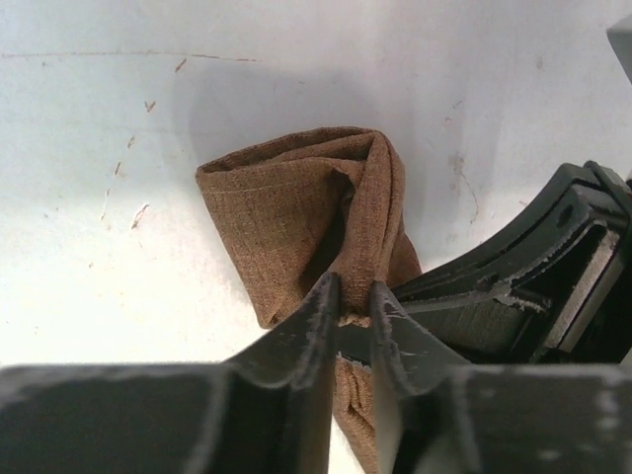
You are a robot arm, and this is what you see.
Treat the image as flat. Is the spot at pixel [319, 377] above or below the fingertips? below
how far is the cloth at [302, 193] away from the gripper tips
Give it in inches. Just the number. 1.6
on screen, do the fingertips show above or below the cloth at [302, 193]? below
